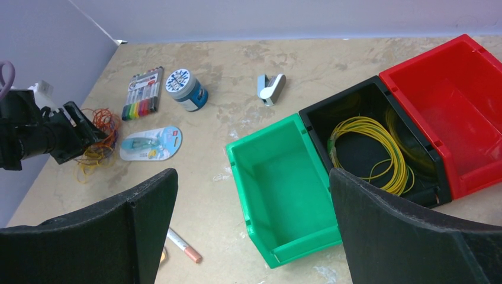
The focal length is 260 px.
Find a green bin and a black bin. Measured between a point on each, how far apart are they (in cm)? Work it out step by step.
Green bin: at (281, 177), depth ≈ 42.4 cm
Black bin: at (366, 100), depth ≈ 38.3 cm
Gap in the image plane ≈ 17.3 cm
Depth gap = 42.4 − 38.3 = 4.1 cm
Total distance = √(gap in the image plane² + depth gap²) = √(17.3² + 4.1²) = 17.8 cm
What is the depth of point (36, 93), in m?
0.494
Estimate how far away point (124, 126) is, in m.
0.627
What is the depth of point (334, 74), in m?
0.474
